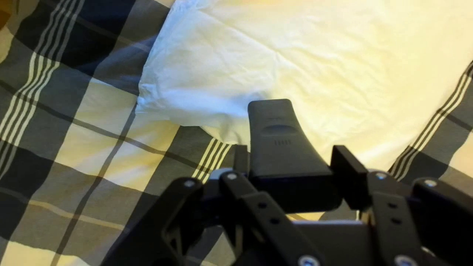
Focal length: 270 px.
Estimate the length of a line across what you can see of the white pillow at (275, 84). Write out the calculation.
True size ≈ 49.9 cm
Edges: (139, 84), (455, 84)
Size in the image = 455 - 139 = 316 px
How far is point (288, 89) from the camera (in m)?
0.38
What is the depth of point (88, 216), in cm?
46.6
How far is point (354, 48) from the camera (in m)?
0.38
